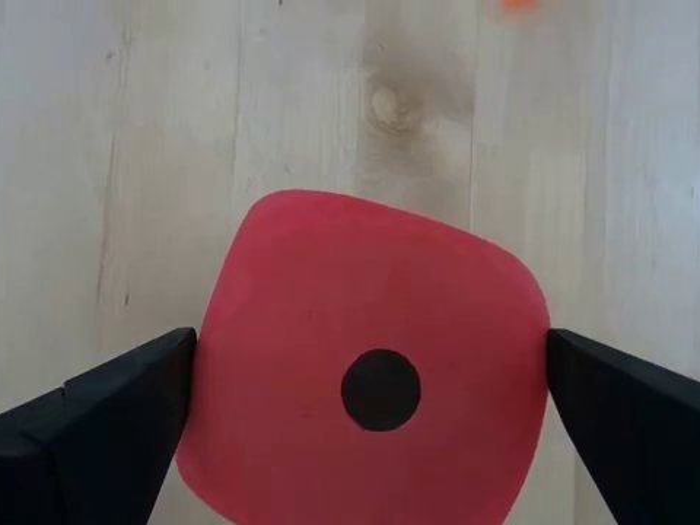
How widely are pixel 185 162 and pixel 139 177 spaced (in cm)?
1.6

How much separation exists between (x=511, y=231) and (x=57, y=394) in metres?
0.155

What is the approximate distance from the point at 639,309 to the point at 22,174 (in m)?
0.229

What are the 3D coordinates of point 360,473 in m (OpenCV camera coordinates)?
(0.002, 0.044, 0.099)

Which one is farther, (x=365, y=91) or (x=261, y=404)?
(x=365, y=91)

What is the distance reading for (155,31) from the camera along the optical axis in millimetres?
159

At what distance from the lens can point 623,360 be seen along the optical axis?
9.0cm

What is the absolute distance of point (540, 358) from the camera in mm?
106

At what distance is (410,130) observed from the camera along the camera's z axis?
0.173 m

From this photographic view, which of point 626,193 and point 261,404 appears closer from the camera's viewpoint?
point 261,404

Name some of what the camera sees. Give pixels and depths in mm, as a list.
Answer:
- red die (365, 372): 100 mm

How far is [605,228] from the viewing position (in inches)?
7.29

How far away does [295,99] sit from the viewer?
167mm

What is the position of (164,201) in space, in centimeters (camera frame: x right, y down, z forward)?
(-6.4, -2.1, 15.8)

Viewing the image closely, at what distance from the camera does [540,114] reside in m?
0.182

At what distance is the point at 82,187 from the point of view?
15.4cm

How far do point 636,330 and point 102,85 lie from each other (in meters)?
0.215

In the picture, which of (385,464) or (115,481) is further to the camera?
(385,464)
